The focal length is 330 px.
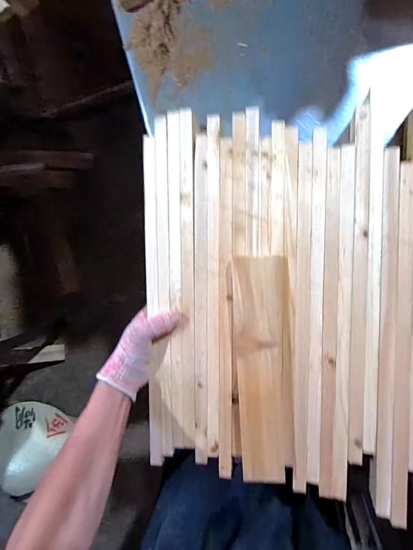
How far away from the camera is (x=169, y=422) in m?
0.514

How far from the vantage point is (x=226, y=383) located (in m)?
0.485

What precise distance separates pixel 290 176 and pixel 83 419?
425 mm

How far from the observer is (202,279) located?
1.562 ft

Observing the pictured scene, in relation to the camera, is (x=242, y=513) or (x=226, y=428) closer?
(x=226, y=428)

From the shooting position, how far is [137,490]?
1.430 m

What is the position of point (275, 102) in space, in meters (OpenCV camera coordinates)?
(0.107, -0.267, 0.480)

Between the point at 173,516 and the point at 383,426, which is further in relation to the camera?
the point at 173,516

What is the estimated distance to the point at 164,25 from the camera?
49.7 cm

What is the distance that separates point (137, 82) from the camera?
517mm

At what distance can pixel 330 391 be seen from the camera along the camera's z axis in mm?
456

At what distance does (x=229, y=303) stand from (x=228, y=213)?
0.427 ft

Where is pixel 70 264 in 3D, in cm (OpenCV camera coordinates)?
(-52.3, -4.5, 128.2)

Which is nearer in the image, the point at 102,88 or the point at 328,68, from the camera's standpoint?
the point at 328,68

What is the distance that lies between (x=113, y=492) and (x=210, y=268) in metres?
1.362

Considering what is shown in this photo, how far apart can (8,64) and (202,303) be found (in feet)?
3.615

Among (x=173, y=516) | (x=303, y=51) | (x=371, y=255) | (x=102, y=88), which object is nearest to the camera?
(x=371, y=255)

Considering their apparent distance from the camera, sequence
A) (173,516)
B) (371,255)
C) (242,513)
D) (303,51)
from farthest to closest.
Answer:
(173,516)
(242,513)
(303,51)
(371,255)

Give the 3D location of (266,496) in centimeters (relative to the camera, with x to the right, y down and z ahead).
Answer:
(11.1, 39.9, 60.8)

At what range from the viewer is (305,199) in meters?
0.438

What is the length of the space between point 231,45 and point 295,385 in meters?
0.527

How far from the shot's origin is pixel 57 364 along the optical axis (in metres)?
1.363

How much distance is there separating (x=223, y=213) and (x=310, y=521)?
52.3 cm
